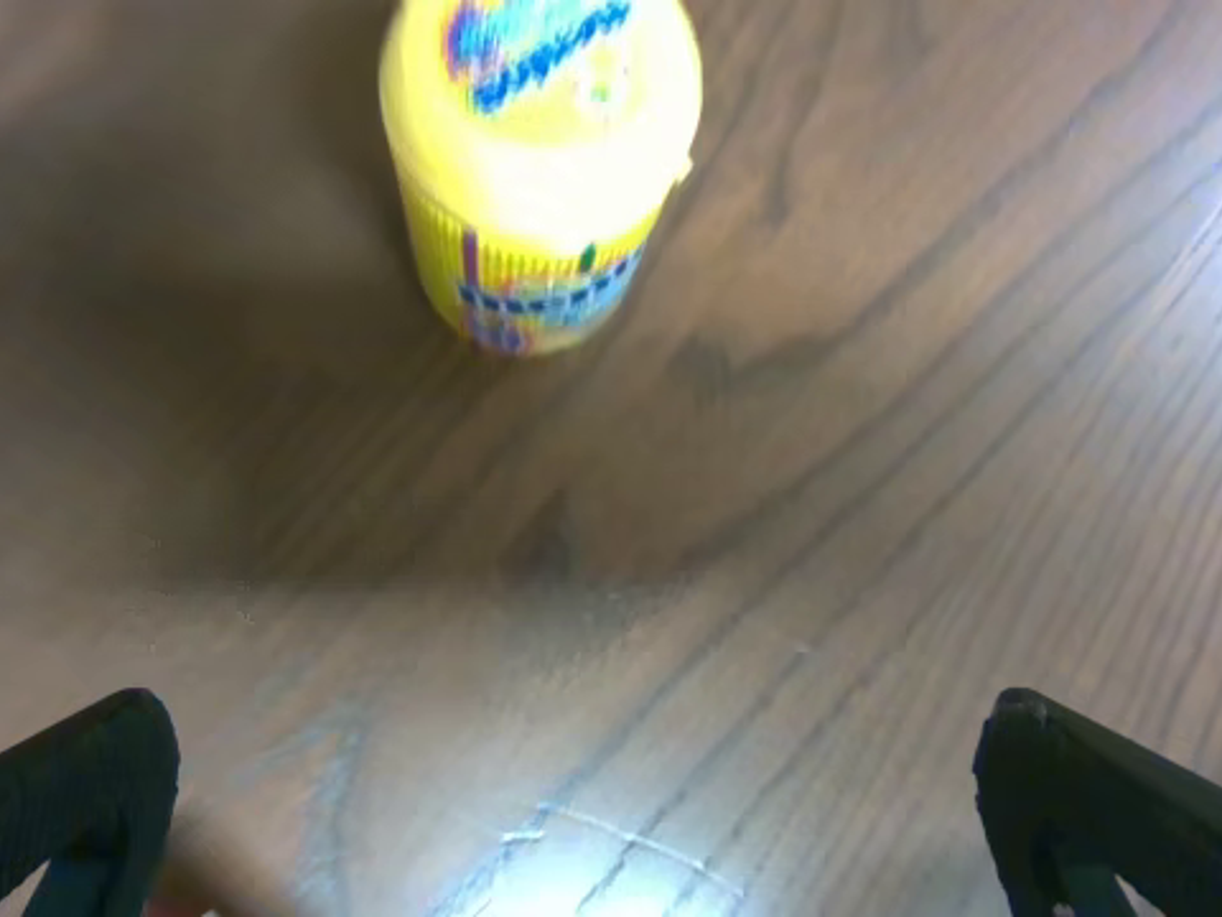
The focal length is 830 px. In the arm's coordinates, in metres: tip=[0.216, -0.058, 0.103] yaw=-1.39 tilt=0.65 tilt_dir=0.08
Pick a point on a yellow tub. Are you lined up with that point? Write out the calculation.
Yellow tub: at (538, 87)
Going straight down, the gripper lands at: (538, 694)
Gap right in the picture ≈ -0.005 m
Gap up in the picture ≈ 0.103 m
Picture right, in the arm's axes = (cos(yaw), sin(yaw)) = (cos(-1.39), sin(-1.39)) = (0.180, -0.984)
Picture up, in the arm's axes = (-sin(yaw), cos(yaw)) = (0.984, 0.180)
Move = gap right × picture right + gap up × picture up = -0.005 × (0.180, -0.984) + 0.103 × (0.984, 0.180) = (0.100, 0.023) m
Target = tip + move = (0.216, -0.058) + (0.100, 0.023) = (0.316, -0.035) m
Length of the move = √(0.100² + 0.023²) = 0.103 m
Lined up (within 0.02 m)? 0.103 ≥ 0.02, so no
